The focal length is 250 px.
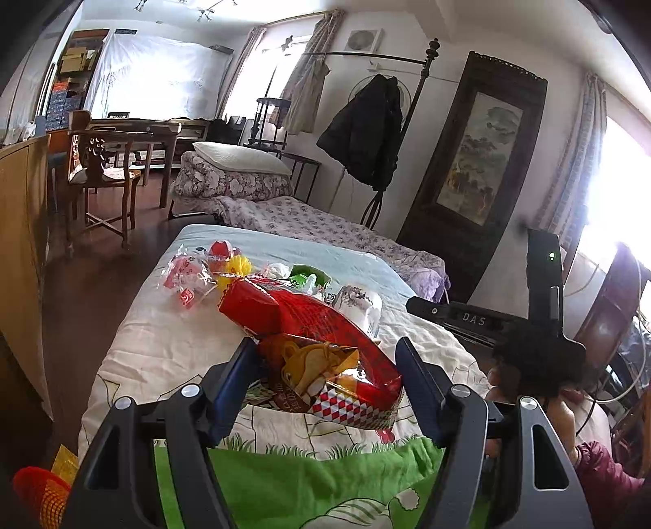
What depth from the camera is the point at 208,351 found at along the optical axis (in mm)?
216

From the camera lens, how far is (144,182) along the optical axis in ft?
6.812

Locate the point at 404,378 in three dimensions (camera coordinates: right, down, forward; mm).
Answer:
(34, 45, 99)

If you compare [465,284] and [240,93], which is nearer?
[465,284]

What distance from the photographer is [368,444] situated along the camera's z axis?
0.586ft

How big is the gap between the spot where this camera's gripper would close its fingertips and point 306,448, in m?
0.106

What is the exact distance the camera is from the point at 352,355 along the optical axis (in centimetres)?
9.7

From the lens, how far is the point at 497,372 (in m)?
0.136

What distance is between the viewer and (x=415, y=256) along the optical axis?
1.206 m

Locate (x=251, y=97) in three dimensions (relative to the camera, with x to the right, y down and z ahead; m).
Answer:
(-0.937, -2.210, 2.399)

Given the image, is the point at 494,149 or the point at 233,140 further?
the point at 233,140

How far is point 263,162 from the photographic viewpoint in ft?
5.135

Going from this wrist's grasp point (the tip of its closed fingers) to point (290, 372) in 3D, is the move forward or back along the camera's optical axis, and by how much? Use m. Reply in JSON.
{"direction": "back", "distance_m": 0.034}

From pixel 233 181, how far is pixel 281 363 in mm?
1489

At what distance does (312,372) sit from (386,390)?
32 mm

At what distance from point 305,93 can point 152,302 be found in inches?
77.26

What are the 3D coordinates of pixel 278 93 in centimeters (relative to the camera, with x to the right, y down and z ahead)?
(-48.8, -184.7, 199.8)

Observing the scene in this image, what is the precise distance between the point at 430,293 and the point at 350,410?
803 millimetres

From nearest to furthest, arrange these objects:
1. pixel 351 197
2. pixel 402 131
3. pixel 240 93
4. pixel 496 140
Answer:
pixel 496 140 → pixel 402 131 → pixel 351 197 → pixel 240 93

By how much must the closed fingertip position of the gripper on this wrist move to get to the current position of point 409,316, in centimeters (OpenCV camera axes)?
(13.8, 3.3, 27.2)

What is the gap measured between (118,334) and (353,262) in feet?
1.465

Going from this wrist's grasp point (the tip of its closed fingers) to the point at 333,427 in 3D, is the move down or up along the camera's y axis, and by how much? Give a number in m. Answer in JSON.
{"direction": "down", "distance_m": 0.095}

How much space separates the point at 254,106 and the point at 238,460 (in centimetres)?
326.0

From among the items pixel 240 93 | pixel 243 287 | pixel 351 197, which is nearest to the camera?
pixel 243 287

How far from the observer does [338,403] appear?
0.089 meters

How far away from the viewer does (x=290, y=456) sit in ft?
0.473

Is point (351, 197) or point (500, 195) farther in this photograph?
point (351, 197)
